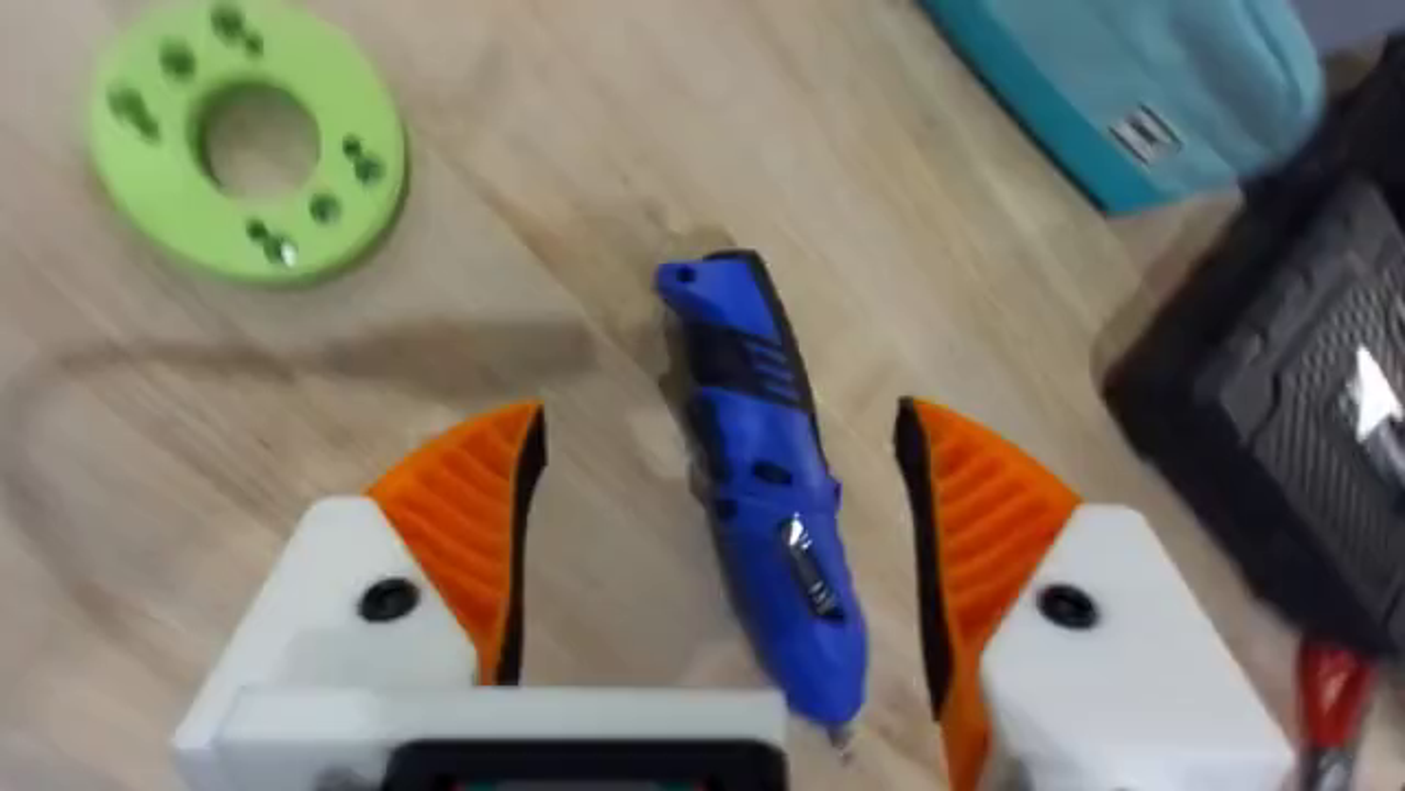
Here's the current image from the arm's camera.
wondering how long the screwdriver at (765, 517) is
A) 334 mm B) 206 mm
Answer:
B
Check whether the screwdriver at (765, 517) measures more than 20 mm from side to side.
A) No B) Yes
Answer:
B
